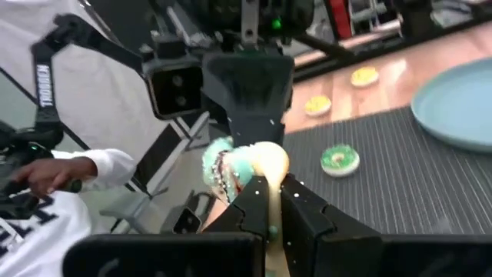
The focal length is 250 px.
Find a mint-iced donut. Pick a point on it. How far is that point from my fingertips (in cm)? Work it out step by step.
Where the fingertips would meet: pixel (272, 183), depth: about 10.9 cm
Mint-iced donut: pixel (340, 161), depth: about 32.7 cm
Forward = object depth - fingertip depth = 32.7 - 10.9 = 21.8 cm
Right of the fingertips: about 11.1 cm
Down from the fingertips: about 0.9 cm
Distance = sqrt(forward^2 + right^2 + down^2) = sqrt(21.8^2 + 11.1^2 + 0.9^2) = 24.5 cm
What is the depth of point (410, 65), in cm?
44.5
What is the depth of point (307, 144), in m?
0.41
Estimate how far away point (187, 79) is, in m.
0.20
